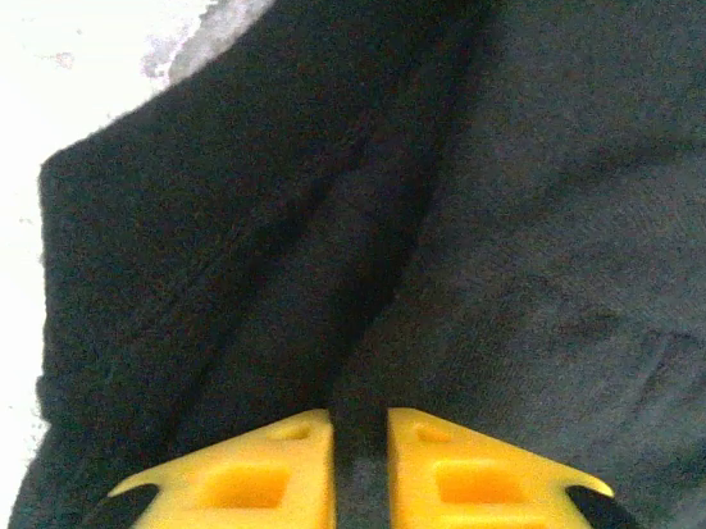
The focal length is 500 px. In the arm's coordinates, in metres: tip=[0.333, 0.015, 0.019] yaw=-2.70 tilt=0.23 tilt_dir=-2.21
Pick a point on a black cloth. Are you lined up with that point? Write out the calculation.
Black cloth: at (455, 192)
Spot straight below the gripper: (361, 437)
Gap right in the image ~ 0.015 m
Gap up in the image ~ 0.045 m
Image right, in the arm's axes = (cos(yaw), sin(yaw)) = (cos(-2.70), sin(-2.70)) = (-0.904, -0.427)
Image up, in the arm's axes = (-sin(yaw), cos(yaw)) = (0.427, -0.904)
Move = gap right * image right + gap up * image up = 0.015 * (-0.904, -0.427) + 0.045 * (0.427, -0.904) = (0.006, -0.047) m
New position = tip + move = (0.333, 0.015) + (0.006, -0.047) = (0.339, -0.032) m
Distance to move = sqrt(0.006**2 + (-0.047)**2) = 0.047 m
Lined up (within 0.02 m)? 0.047 >= 0.02, so no
